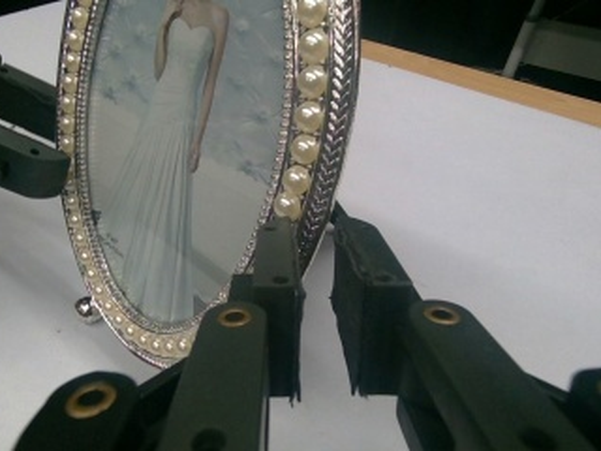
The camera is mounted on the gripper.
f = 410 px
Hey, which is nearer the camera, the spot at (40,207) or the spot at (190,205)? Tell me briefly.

The spot at (190,205).

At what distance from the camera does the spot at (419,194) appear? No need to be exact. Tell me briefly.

258 millimeters from the camera.

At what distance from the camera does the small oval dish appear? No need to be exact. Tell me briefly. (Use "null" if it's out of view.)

null

